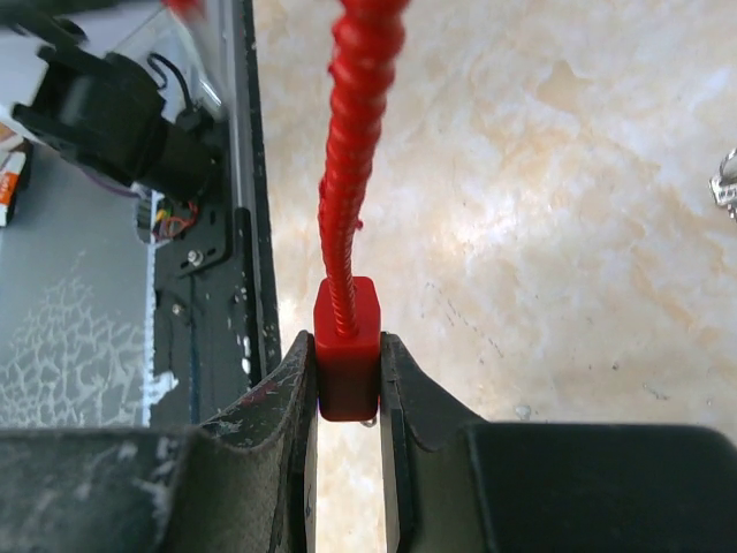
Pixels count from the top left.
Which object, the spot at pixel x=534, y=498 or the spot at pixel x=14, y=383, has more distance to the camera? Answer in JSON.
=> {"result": "spot at pixel x=14, y=383"}
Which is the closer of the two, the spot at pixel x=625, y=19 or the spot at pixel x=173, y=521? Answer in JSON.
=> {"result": "spot at pixel x=173, y=521"}
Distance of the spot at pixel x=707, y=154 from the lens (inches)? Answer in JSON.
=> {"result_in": 9.2}
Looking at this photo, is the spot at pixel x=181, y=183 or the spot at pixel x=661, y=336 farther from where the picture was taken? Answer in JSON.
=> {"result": "spot at pixel x=181, y=183"}
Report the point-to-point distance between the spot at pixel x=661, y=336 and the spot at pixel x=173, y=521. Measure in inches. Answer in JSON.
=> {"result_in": 9.9}
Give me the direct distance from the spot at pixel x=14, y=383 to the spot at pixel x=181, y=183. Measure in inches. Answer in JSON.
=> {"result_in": 13.6}
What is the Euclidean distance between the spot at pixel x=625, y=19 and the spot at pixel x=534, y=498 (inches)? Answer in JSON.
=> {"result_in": 13.1}
